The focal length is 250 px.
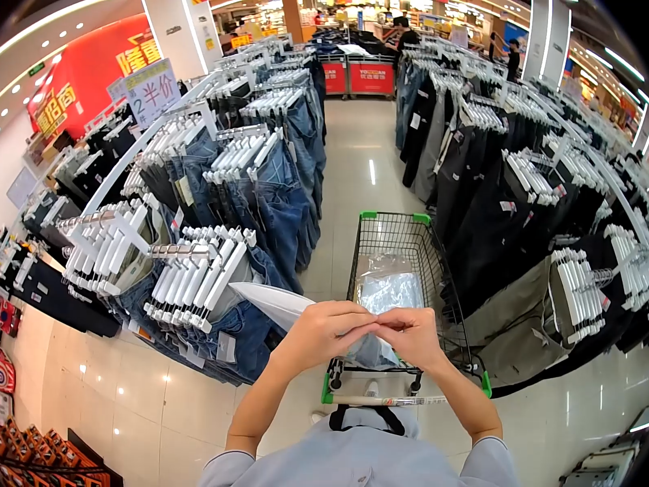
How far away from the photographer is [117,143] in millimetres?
1686

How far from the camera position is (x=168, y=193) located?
88.3 centimetres

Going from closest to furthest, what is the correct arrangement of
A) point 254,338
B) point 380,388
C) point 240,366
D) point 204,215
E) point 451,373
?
point 451,373
point 240,366
point 254,338
point 204,215
point 380,388

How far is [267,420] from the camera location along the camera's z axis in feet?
1.132

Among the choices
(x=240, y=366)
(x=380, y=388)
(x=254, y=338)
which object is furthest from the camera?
(x=380, y=388)

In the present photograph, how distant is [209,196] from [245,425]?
32.63 inches

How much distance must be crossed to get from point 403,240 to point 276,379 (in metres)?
1.149

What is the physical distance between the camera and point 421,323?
1.032 feet

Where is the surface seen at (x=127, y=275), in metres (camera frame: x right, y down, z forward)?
(-0.509, 0.075, 0.490)

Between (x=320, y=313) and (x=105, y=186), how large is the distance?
0.732 meters

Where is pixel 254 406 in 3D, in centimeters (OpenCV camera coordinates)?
(-11.0, 25.8, 32.2)

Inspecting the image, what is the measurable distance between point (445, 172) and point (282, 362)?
4.816 feet

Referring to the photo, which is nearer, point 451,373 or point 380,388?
point 451,373

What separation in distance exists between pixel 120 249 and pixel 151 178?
1.620 ft

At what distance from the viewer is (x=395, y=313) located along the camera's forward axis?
0.336m

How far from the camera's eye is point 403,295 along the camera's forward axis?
1.249 metres

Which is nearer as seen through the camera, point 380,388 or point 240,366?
point 240,366

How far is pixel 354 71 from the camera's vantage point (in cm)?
328.5

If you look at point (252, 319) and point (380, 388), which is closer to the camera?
point (252, 319)

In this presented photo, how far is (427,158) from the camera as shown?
6.091 ft

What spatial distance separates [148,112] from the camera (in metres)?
0.649

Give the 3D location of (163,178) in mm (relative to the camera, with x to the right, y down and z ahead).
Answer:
(-642, -275, 822)

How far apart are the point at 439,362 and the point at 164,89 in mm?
1214
